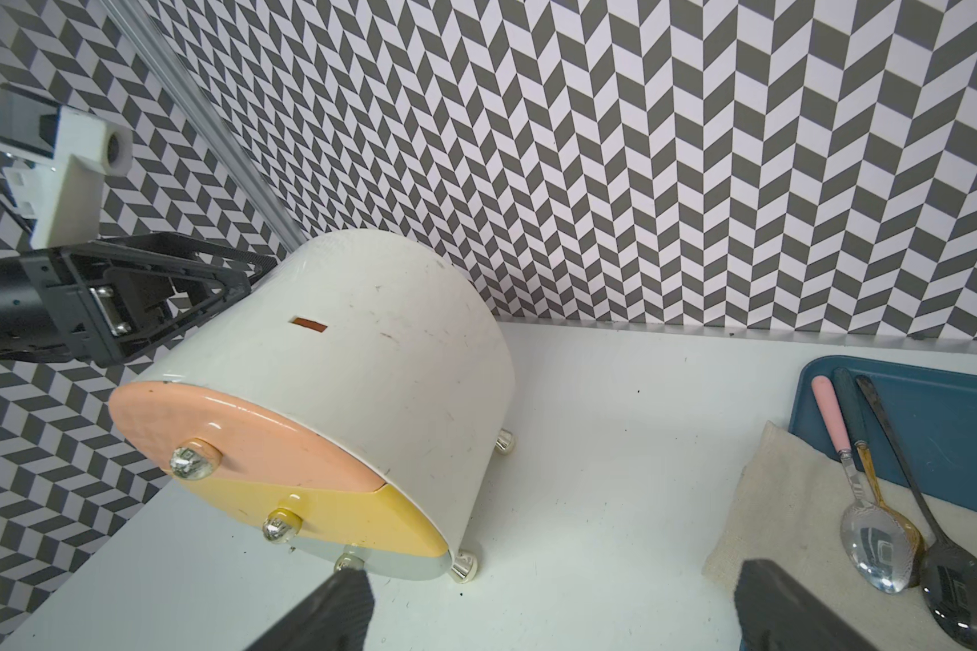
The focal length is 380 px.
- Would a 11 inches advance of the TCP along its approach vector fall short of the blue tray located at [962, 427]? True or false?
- False.
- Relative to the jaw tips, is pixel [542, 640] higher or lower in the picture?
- Pixel [542, 640] is lower in the picture.
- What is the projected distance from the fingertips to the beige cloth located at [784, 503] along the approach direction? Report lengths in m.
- 0.152 metres more.
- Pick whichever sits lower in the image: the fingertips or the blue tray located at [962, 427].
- The fingertips are lower in the image.
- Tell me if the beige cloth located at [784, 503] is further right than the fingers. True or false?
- True.
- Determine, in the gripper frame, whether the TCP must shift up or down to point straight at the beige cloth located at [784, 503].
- Move the gripper down.
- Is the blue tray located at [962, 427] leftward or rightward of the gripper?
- I'd say right.
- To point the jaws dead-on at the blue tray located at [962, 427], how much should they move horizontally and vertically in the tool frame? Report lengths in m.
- Move 0.360 metres right and 0.103 metres down.
